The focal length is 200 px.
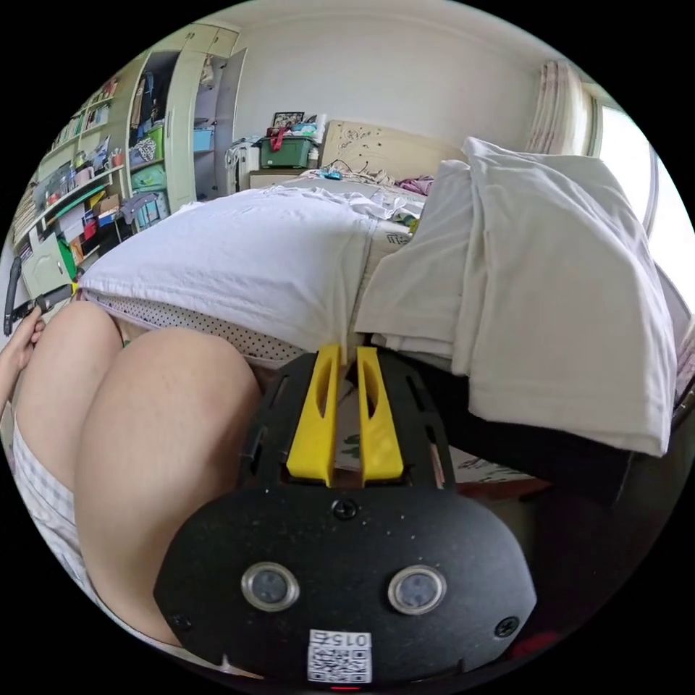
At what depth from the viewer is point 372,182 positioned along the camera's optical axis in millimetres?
1311

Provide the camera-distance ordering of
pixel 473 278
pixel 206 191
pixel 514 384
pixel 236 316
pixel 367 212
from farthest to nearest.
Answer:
pixel 206 191, pixel 367 212, pixel 236 316, pixel 473 278, pixel 514 384

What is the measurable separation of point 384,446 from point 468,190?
0.864 ft

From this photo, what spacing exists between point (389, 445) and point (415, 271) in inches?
5.83

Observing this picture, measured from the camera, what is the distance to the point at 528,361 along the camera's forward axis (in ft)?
0.272

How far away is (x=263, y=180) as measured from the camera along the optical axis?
4.262 ft

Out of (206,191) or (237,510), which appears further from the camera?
(206,191)

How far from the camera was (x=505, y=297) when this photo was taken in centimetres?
9.3

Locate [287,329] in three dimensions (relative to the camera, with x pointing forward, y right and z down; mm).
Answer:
(190, -57, -21)

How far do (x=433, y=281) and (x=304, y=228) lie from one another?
25.8cm

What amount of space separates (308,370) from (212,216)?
1.428 ft

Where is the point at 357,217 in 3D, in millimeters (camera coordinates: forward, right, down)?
(405, 22, -305)

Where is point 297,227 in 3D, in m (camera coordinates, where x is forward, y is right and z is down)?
(0.301, -0.085, -0.209)

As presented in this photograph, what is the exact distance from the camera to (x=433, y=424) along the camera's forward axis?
7.2 cm

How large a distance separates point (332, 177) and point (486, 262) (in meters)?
1.714

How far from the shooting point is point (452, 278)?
0.140 m

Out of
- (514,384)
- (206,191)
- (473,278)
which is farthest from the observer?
(206,191)

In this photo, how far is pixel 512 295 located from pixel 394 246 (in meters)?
0.300

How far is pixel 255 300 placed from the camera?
19.4 centimetres

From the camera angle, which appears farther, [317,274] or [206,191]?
[206,191]

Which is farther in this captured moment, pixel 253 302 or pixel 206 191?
pixel 206 191

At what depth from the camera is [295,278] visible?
210 millimetres

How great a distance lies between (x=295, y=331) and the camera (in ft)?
0.622
